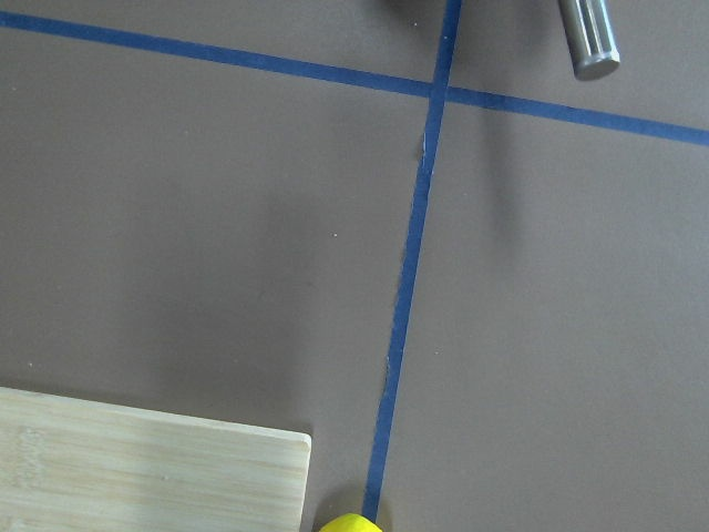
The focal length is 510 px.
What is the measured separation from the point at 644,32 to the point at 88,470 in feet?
1.509

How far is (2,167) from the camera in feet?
1.100

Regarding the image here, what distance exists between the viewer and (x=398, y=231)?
338 mm

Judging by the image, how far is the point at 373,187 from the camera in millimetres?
338

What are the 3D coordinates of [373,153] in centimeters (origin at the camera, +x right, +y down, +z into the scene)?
(1.2, -7.3, 33.8)

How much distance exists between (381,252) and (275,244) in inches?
2.76

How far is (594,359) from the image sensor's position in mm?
339

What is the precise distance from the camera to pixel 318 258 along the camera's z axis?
337 mm

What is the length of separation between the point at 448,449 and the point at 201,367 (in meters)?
0.171

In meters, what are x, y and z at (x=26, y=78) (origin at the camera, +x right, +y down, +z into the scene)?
(-0.217, -0.123, 0.336)

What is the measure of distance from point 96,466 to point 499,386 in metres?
0.261

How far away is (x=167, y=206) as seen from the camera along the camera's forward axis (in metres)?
0.336

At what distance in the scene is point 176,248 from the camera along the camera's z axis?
1.104ft

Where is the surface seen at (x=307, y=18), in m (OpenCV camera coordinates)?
(-0.032, -0.163, 0.339)

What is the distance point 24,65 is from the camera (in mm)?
336

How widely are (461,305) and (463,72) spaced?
0.506 ft

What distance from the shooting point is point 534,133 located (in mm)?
340

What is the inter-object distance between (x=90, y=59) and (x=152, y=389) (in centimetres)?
22.1
